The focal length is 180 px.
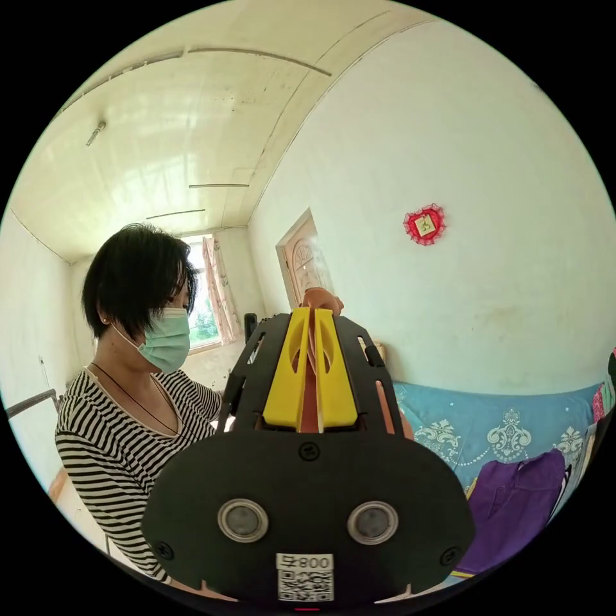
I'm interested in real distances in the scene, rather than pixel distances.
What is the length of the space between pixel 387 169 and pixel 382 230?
43.6 centimetres

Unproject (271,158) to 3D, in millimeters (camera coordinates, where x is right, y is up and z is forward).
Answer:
(-500, 1979, 1757)

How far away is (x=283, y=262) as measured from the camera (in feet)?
8.424

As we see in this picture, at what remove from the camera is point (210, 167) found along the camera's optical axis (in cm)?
158.8

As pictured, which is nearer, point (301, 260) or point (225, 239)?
point (301, 260)

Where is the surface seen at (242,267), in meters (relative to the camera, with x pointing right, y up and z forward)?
(-1.350, 0.923, 3.358)

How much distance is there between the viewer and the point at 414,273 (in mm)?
1005

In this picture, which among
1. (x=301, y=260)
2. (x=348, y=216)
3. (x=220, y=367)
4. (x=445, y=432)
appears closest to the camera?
(x=445, y=432)

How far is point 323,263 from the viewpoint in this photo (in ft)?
5.926

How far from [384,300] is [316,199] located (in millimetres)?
1164

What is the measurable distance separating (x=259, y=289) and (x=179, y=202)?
2.128 metres

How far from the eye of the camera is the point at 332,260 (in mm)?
1618

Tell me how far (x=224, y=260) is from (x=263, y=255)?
868 millimetres

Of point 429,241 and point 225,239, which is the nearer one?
point 429,241

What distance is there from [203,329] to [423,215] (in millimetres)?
3555

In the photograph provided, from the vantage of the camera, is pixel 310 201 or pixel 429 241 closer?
pixel 429 241

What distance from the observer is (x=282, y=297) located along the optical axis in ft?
9.244

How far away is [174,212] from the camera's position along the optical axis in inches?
84.44

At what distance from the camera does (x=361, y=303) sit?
4.785ft

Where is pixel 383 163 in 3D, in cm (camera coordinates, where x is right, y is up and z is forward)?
(48.5, 101.3, 90.2)

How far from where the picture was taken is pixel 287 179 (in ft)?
6.041

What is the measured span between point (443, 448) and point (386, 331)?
89.6 centimetres

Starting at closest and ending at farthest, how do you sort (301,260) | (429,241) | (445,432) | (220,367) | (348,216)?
1. (445,432)
2. (429,241)
3. (348,216)
4. (301,260)
5. (220,367)
